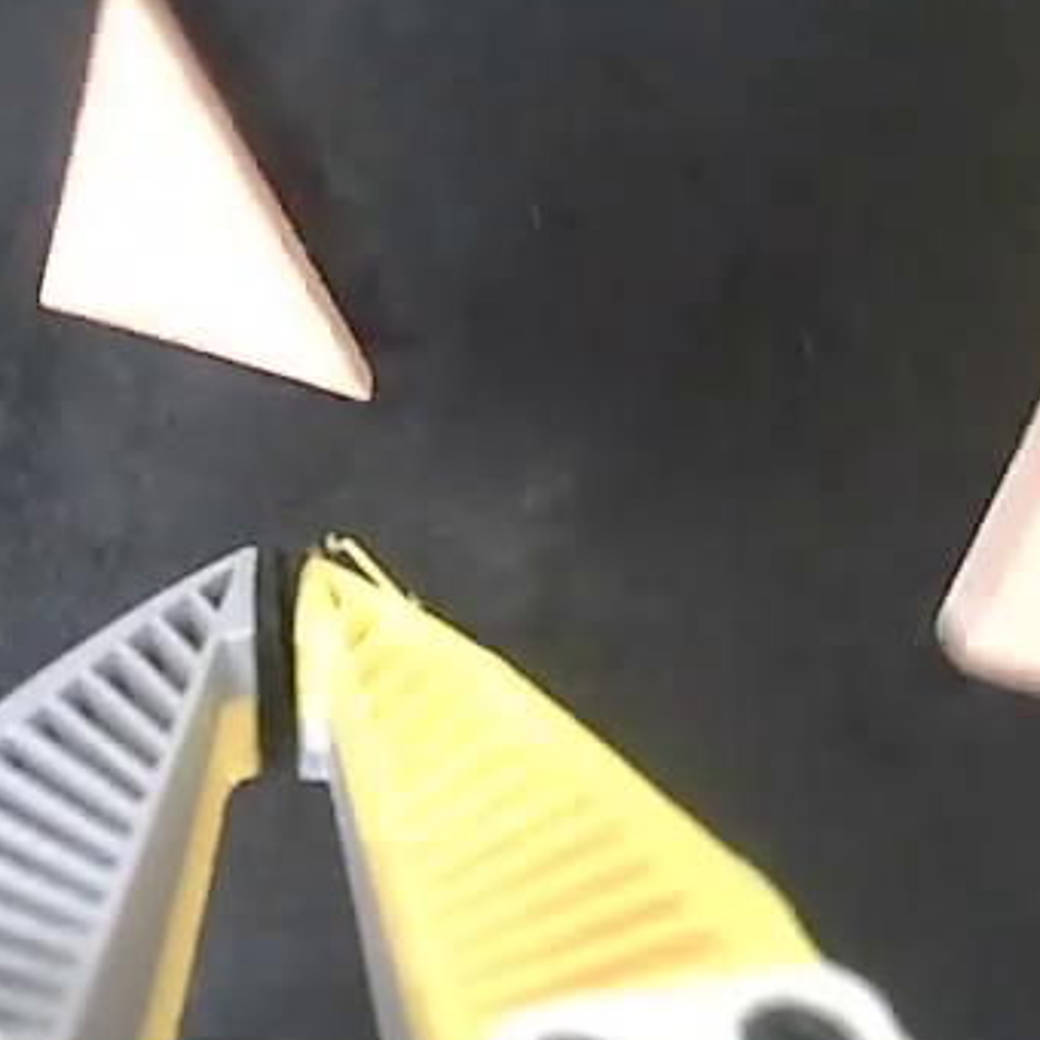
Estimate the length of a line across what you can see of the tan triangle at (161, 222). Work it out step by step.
Real size: about 2.7 cm
Edges: (40, 290), (259, 168)
Size in pixels = sqrt((259 - 40)^2 + (290 - 168)^2) = 251 px
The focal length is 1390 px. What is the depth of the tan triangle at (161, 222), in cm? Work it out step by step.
Depth = focal length * real size / size in pixels = 1390 * 2.7 / 251 = 15.0 cm
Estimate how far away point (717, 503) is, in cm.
15.7
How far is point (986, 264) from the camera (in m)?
0.145
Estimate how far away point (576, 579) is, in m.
0.161
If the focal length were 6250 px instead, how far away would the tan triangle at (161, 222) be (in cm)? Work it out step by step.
Depth = focal length * real size / size in pixels = 6250 * 2.7 / 251 = 67.2 cm
